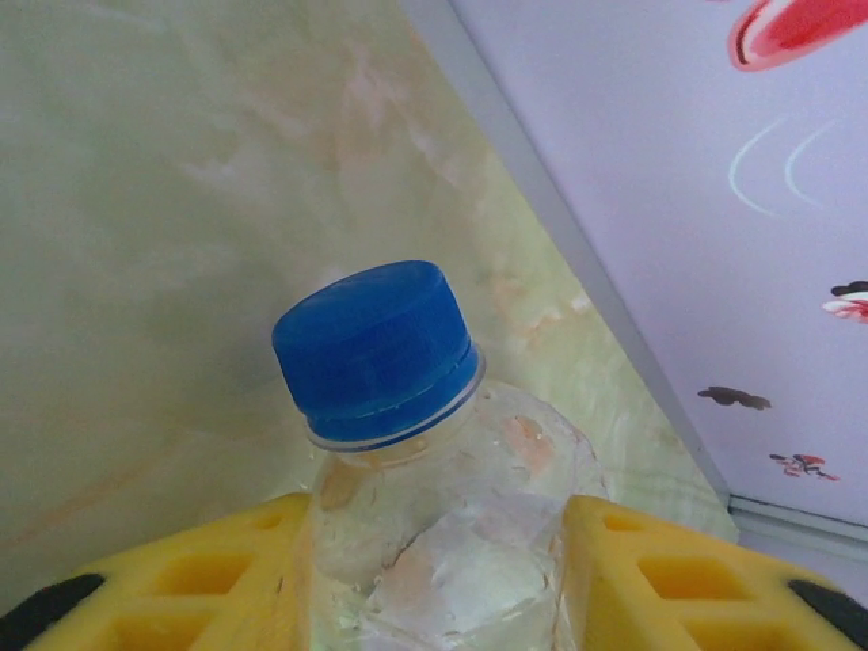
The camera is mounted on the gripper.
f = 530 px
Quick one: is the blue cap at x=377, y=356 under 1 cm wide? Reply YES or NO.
NO

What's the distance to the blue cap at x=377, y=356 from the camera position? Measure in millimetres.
75 mm or so.

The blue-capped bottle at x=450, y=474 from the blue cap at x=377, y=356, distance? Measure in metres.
Somewhere around 0.023 m.

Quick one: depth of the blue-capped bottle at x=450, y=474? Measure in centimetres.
It's about 8.3 cm away.

